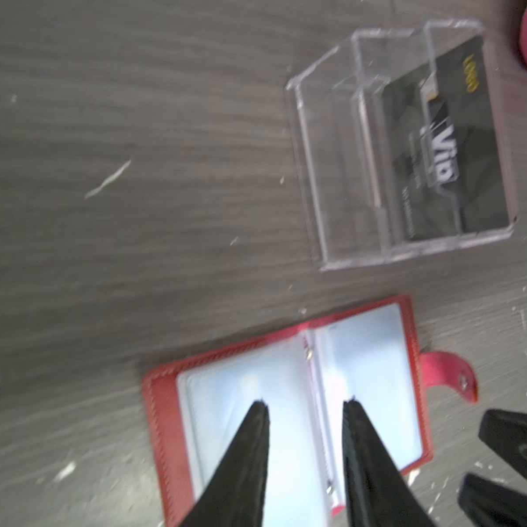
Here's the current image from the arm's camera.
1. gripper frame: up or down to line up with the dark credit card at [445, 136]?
up
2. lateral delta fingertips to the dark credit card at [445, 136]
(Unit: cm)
right 7.7 cm
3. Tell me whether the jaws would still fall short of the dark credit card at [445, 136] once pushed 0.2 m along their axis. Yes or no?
no
